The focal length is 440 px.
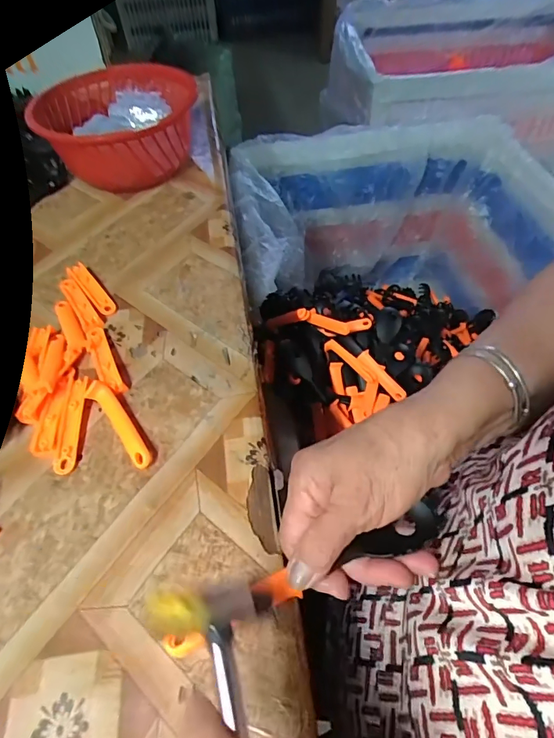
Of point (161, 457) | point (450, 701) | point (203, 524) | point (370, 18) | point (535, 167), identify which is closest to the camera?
point (450, 701)

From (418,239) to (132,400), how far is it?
1.143 m

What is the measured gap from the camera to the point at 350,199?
3.766ft

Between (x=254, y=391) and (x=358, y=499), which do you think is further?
(x=254, y=391)

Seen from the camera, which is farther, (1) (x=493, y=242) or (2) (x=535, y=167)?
(1) (x=493, y=242)

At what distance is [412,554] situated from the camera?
254 millimetres

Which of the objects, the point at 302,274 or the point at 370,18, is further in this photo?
the point at 370,18

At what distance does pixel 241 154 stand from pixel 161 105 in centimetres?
56.0

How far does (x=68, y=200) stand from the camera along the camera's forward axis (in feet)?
1.648

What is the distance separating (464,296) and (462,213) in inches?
13.31

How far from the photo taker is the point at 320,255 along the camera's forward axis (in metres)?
1.189

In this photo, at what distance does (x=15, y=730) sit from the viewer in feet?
0.715

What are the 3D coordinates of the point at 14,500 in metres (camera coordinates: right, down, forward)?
(-0.175, 0.088, 0.290)

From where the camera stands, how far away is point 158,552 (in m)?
0.262

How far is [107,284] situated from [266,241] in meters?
0.420

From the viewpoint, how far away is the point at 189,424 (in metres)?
0.314

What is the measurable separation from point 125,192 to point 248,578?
440 mm

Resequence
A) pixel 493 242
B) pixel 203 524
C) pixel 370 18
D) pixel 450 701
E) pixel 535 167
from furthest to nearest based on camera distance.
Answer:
pixel 370 18
pixel 493 242
pixel 535 167
pixel 203 524
pixel 450 701

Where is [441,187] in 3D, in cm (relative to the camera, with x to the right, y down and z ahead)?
(43.9, -48.7, 116.7)

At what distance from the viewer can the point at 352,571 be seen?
25.4cm

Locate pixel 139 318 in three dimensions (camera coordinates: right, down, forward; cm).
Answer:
(-12.1, -4.4, 38.2)

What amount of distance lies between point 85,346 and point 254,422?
0.511 ft

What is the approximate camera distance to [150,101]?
1.648 feet
